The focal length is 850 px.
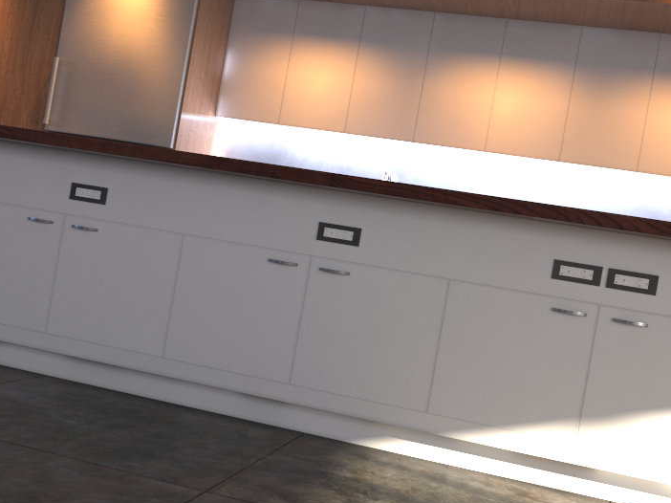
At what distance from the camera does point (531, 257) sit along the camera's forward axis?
295 cm

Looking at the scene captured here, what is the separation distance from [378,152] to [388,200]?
3027mm

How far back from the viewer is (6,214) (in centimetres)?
344

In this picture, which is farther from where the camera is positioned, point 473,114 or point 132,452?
point 473,114

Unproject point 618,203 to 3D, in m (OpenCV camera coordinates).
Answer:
(1.89, -0.32, 5.66)

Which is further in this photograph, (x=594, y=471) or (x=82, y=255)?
(x=82, y=255)

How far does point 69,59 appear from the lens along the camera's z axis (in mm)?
5738

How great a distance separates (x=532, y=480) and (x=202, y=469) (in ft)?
4.00

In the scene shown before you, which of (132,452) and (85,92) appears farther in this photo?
(85,92)

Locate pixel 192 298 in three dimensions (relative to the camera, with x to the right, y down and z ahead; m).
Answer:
(-0.55, 0.18, 3.23)

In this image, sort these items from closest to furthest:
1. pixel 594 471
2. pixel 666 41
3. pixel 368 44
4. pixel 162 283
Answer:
pixel 594 471 → pixel 162 283 → pixel 666 41 → pixel 368 44

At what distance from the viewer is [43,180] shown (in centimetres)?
341

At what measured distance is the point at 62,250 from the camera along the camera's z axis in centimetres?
338

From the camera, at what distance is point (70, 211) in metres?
3.38

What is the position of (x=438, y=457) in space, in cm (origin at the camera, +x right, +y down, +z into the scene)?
(37, 74, 304)

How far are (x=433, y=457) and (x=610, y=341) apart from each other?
0.75 m

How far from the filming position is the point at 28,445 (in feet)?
7.75

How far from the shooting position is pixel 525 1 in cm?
527

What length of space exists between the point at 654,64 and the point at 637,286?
3055 mm

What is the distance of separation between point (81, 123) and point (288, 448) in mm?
3547

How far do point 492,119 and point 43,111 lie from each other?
306 cm

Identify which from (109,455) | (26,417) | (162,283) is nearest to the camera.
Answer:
(109,455)

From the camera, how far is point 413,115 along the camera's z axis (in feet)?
18.9
